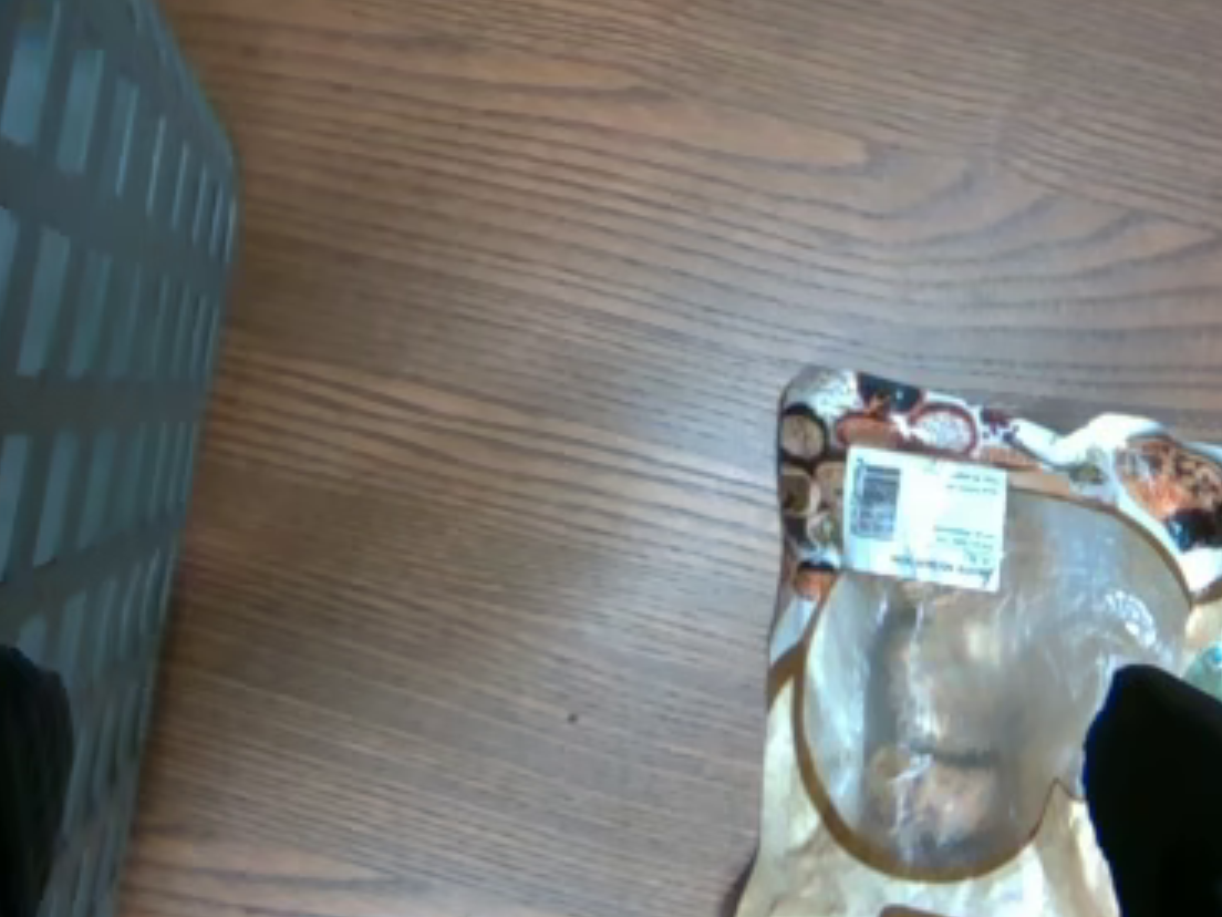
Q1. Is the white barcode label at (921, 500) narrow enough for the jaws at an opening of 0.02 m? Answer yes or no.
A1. No

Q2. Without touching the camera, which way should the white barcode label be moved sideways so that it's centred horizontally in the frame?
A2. Left

